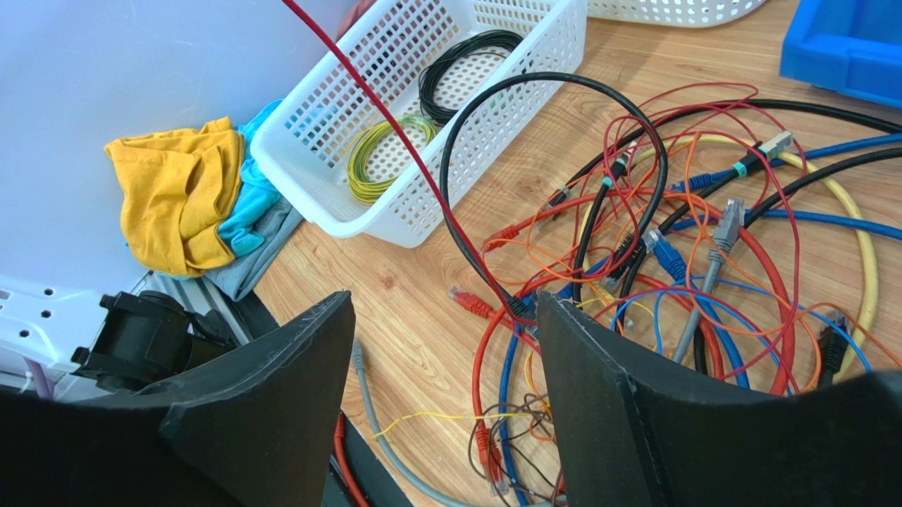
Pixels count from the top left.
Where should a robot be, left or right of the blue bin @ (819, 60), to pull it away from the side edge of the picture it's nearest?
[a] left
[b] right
a
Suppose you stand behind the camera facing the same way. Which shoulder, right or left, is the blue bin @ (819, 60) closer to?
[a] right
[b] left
a
